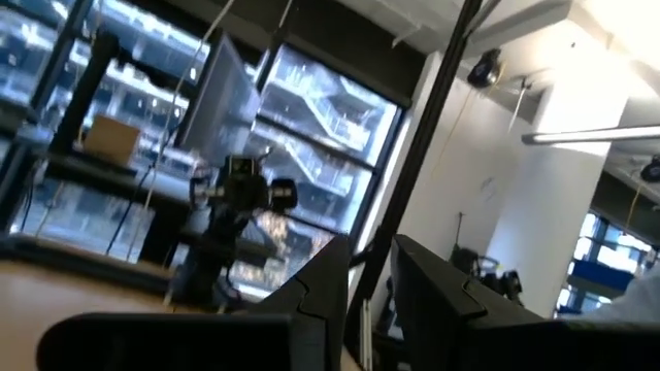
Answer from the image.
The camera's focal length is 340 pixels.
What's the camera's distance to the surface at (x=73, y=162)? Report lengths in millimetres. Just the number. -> 961
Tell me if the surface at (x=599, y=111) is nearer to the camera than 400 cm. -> Yes.
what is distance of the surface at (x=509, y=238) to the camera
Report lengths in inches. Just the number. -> 121.9
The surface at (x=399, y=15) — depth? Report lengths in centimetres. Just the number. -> 328.4
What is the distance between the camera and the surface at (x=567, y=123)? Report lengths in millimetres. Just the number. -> 2720
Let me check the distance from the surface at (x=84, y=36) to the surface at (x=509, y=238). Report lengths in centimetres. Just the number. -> 431.9
